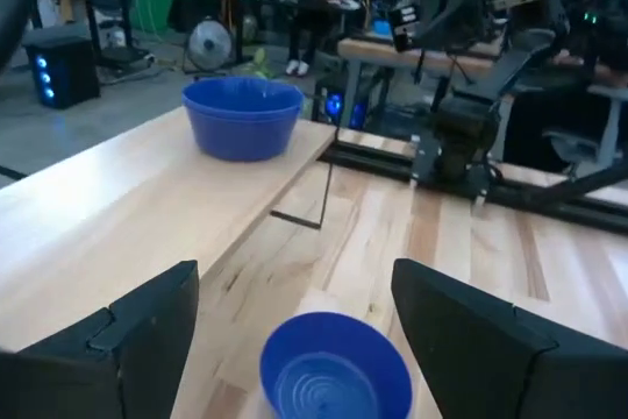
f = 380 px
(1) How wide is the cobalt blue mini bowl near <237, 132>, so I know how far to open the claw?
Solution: 10.2 centimetres
